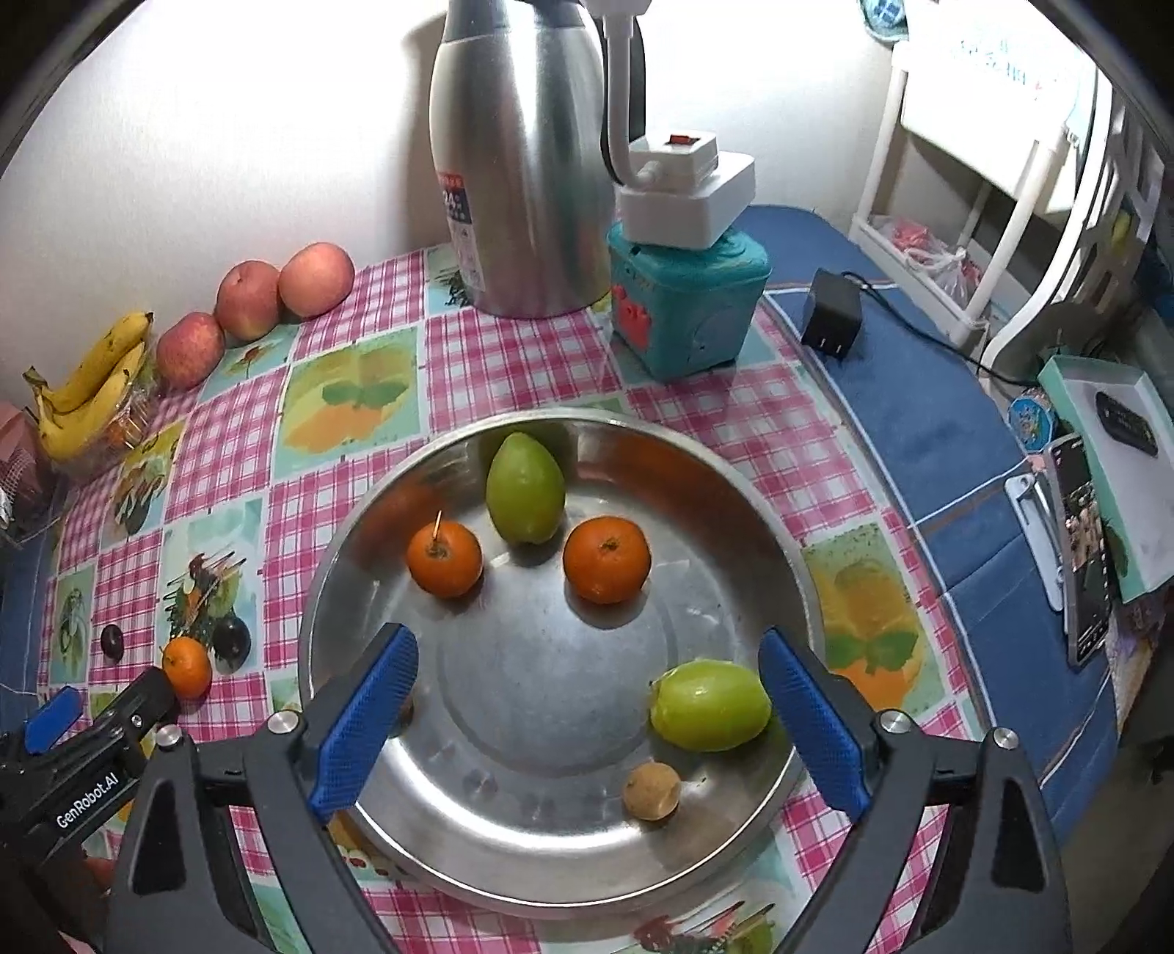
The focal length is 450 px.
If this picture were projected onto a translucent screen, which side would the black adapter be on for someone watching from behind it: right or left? left
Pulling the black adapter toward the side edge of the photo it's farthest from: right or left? left
